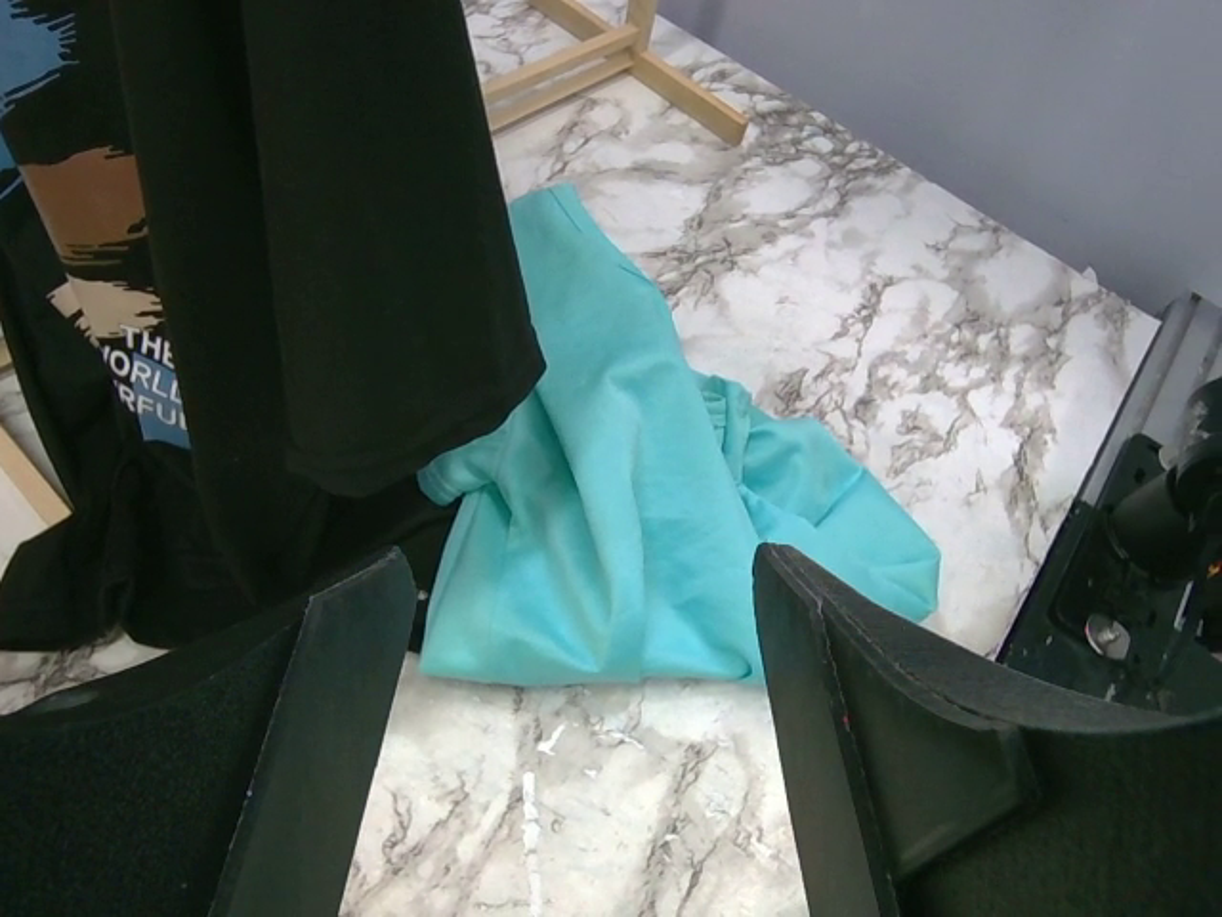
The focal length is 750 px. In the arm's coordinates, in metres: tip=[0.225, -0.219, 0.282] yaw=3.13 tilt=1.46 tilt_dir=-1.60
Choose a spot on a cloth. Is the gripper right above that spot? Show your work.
Cloth: pixel (621, 501)
Going straight down, the gripper lands at: (515, 801)
Gap right in the picture: about 0.041 m
Gap up in the picture: about 0.126 m
Picture right, in the arm's axes = (cos(yaw), sin(yaw)) = (cos(3.13), sin(3.13)) = (-1.000, 0.012)
Picture up, in the arm's axes = (-sin(yaw), cos(yaw)) = (-0.012, -1.000)
Move = gap right * picture right + gap up * picture up = 0.041 * (-1.000, 0.012) + 0.126 * (-0.012, -1.000) = (-0.043, -0.126) m
Target = tip + move = (0.225, -0.219) + (-0.043, -0.126) = (0.182, -0.345) m
Length of the move = sqrt((-0.043)^2 + (-0.126)^2) = 0.133 m
Lined up (within 0.02 m)? 0.133 >= 0.02, so no
